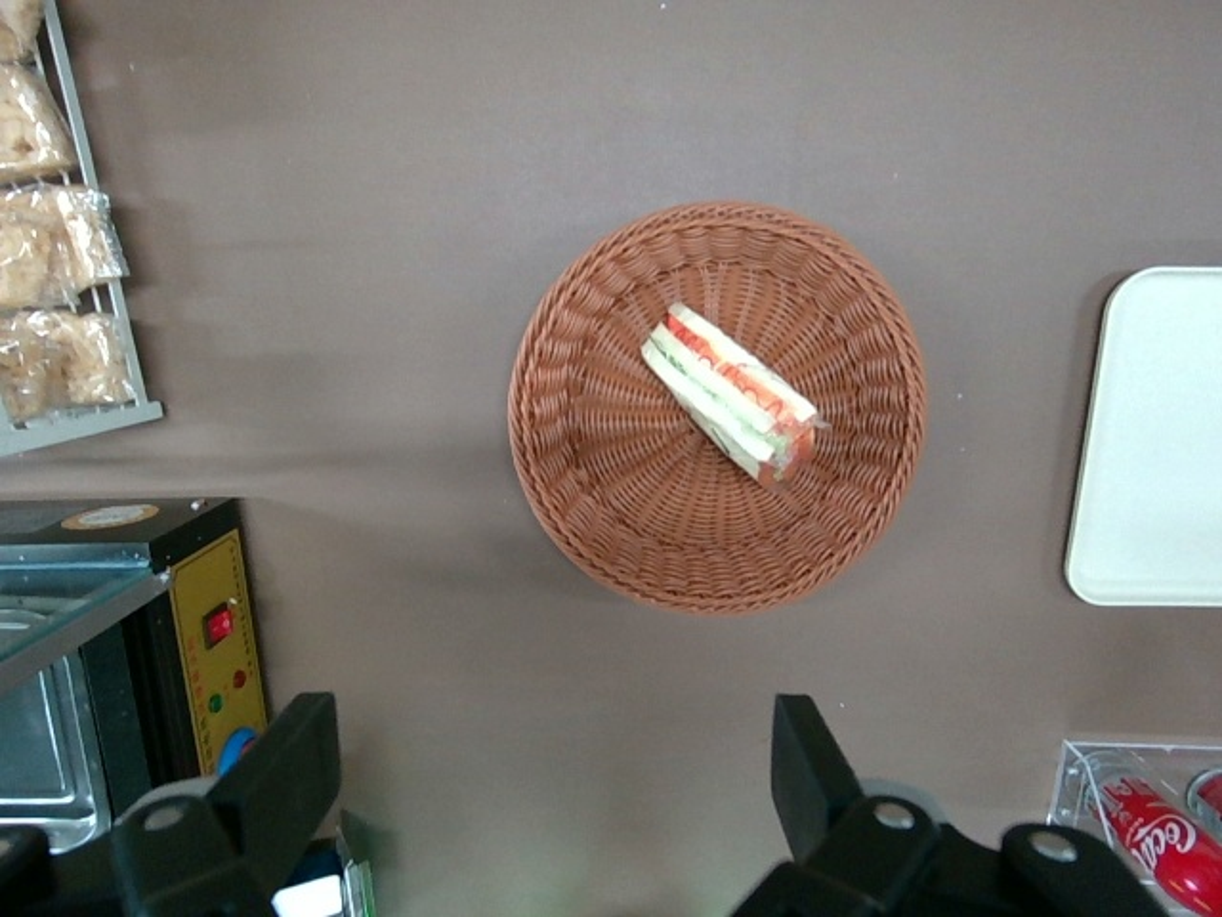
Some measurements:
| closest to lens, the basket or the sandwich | the sandwich |
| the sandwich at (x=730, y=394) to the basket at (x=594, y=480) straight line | 14.7 centimeters |
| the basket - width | 29.4 centimeters |
